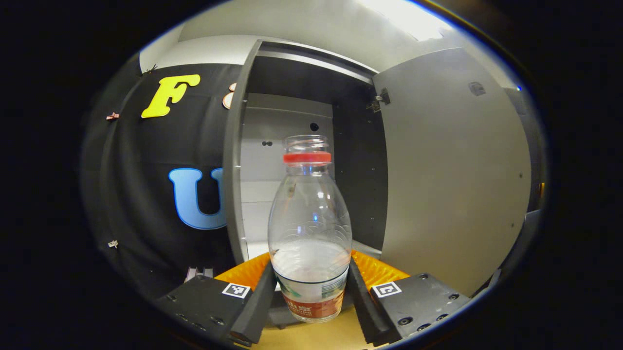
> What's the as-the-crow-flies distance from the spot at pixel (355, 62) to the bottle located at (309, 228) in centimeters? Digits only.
48.3
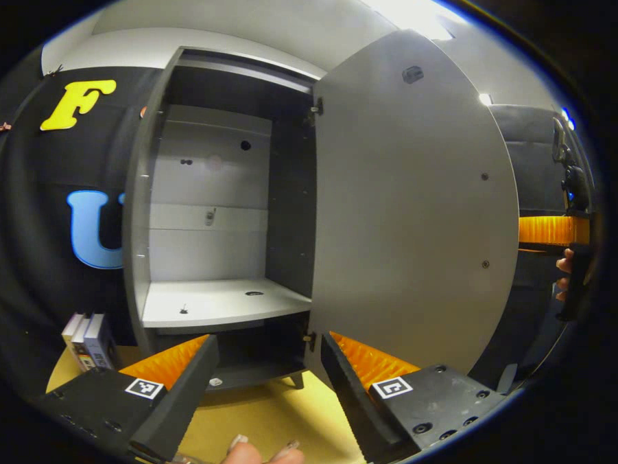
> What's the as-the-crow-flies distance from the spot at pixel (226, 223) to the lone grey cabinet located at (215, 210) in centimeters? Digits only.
5.3
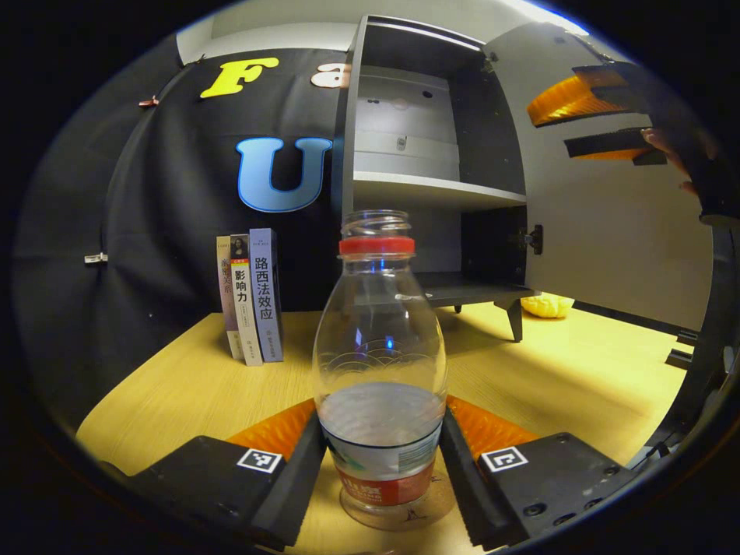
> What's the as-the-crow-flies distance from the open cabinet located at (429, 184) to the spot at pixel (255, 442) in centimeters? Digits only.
38.7
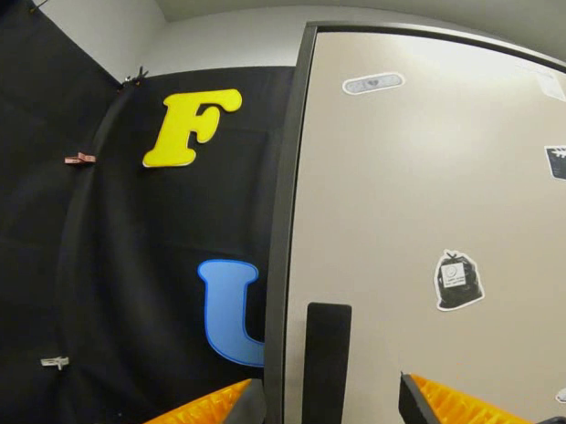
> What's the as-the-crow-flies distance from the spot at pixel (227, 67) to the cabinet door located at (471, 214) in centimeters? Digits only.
104.6
